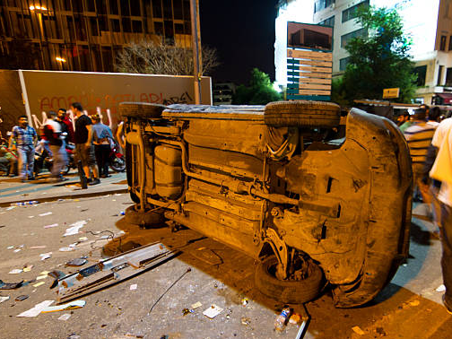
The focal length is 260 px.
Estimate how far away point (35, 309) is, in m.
2.633
